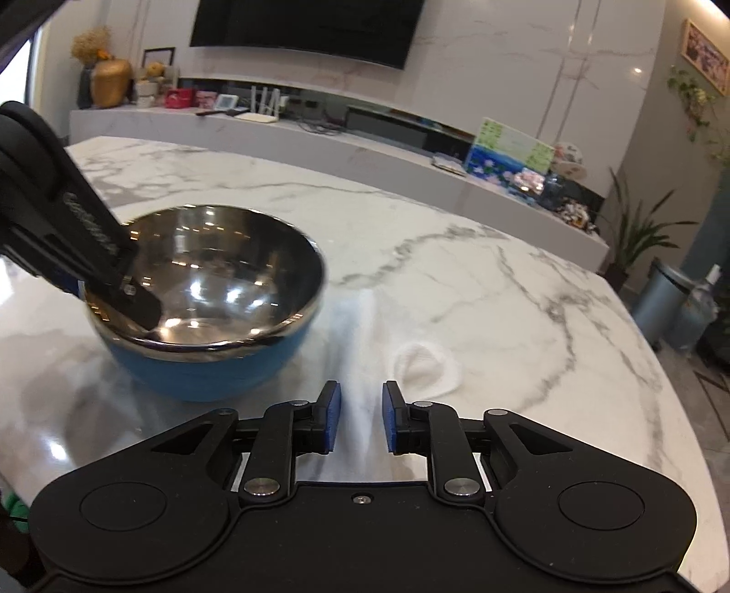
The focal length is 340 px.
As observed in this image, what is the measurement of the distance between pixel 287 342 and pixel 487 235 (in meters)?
0.448

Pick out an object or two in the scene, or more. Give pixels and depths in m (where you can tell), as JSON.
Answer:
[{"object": "marble table", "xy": [502, 283], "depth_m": 0.379}, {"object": "long white counter", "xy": [320, 142], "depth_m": 1.346}, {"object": "bowl", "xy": [215, 274], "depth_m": 0.201}, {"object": "small white cloth", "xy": [427, 370], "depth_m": 0.225}, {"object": "grey bin", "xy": [662, 297]}]

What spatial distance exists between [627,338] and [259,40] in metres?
1.828

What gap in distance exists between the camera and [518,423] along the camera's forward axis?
81 mm

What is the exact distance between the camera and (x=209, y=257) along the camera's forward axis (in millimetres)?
202

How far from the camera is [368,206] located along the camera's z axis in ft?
1.518

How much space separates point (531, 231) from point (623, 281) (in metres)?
0.600

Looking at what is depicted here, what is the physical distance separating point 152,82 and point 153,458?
2.265m

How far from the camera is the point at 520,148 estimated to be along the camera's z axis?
1.372m

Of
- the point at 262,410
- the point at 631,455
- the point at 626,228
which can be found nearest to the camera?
the point at 262,410

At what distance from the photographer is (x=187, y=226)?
0.193 m

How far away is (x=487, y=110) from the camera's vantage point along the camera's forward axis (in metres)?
1.328

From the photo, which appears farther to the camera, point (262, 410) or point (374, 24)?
point (374, 24)

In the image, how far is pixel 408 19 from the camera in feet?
3.571

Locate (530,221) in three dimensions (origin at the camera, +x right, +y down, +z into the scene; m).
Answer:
(0.734, -0.372, 1.333)

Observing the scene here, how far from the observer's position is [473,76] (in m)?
1.248

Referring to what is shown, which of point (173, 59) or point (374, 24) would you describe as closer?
point (374, 24)

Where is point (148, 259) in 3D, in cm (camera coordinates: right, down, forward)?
(-12.9, -2.8, 17.5)
